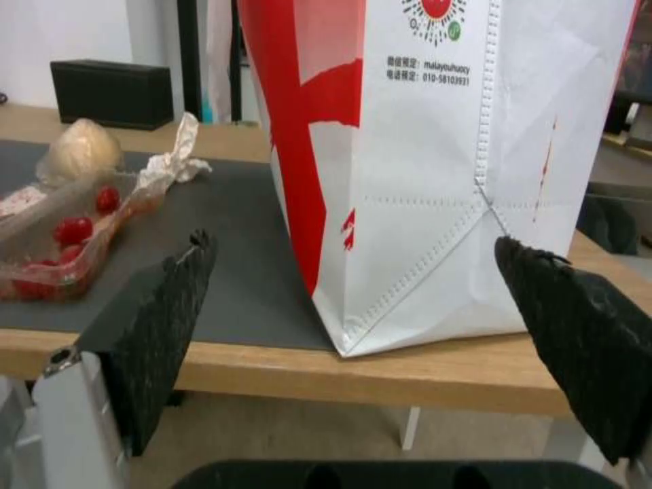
Input: camera to the crumpled white tissue at (x=173, y=159) distance pls
No need to be exact.
Output: Roughly 0.49 meters
Input: The takeout bag at (x=435, y=164) or pixel (x=102, y=142), which one's closer?
Output: The takeout bag at (x=435, y=164)
Input: Seen from the camera, which is farther off, pixel (x=116, y=203) or pixel (x=549, y=107)?
Output: Pixel (x=116, y=203)
Input: What's the distance to pixel (x=125, y=67) from the camera position? No need to be exact.
Output: Roughly 0.73 meters
Input: Determine whether pixel (x=590, y=62) is positioned at a distance of less than 0.2 meters from the camera. Write 1 for yes and 0 for no.
Output: 0
Input: Does pixel (x=582, y=23) sit beyond the 0.2 meters mark from the camera? Write 1 for yes and 0 for no.
Output: 1
